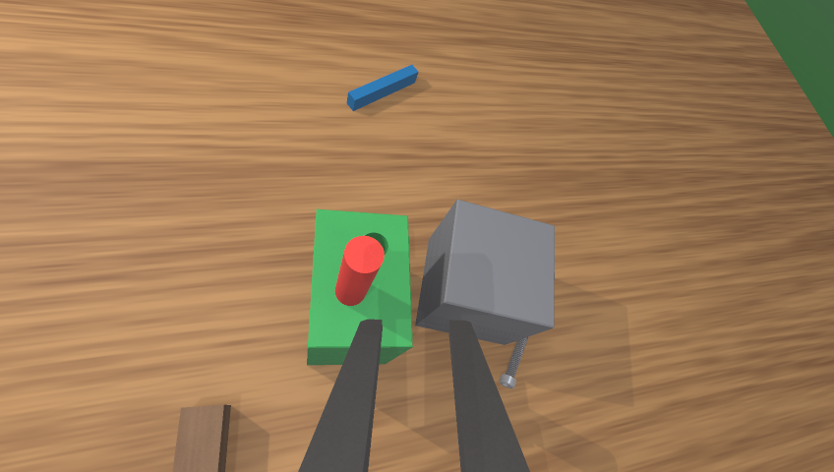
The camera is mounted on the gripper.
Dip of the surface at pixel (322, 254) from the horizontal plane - 0°
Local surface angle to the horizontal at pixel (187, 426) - 0°
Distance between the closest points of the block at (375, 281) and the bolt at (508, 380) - 69 millimetres
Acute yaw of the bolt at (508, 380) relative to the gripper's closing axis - 64°
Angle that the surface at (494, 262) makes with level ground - 0°
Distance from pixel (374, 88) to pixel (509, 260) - 166 millimetres
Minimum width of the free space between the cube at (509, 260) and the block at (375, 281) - 18 millimetres
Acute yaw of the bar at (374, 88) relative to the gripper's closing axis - 40°
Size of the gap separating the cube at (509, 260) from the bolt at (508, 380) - 5 millimetres
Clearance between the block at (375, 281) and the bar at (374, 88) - 115 millimetres
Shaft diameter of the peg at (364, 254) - 14 millimetres
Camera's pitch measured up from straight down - 27°
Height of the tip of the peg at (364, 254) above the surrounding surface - 46 millimetres
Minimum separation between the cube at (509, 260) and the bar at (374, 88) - 112 millimetres
